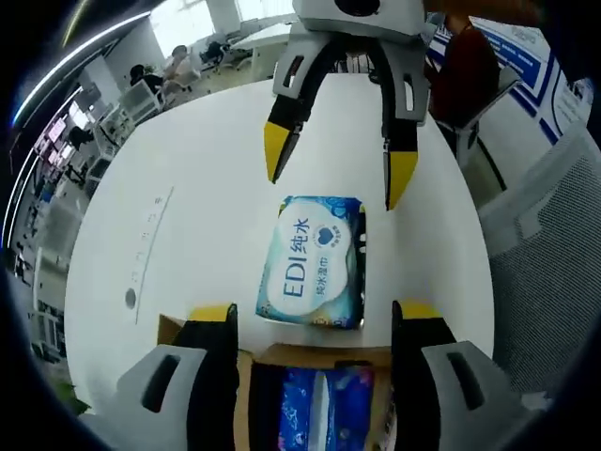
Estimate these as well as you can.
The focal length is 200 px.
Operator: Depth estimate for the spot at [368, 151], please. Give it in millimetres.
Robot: The camera is 321 millimetres from the spot at [368, 151].
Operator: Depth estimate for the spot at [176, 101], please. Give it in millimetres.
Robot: The camera is 2231 millimetres from the spot at [176, 101].
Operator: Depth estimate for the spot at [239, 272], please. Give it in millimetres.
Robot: The camera is 247 millimetres from the spot at [239, 272].
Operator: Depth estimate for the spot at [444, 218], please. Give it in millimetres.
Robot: The camera is 247 millimetres from the spot at [444, 218].
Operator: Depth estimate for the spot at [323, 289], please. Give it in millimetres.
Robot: The camera is 164 millimetres from the spot at [323, 289].
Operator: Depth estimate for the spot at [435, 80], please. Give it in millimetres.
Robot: The camera is 470 millimetres from the spot at [435, 80].
